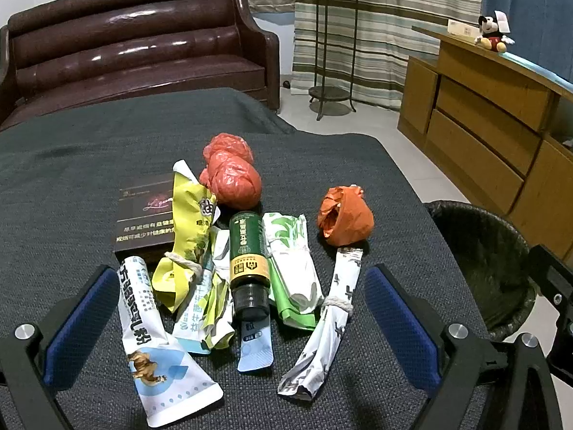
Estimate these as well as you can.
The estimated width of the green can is 0.8in.
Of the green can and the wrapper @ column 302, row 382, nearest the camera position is the wrapper.
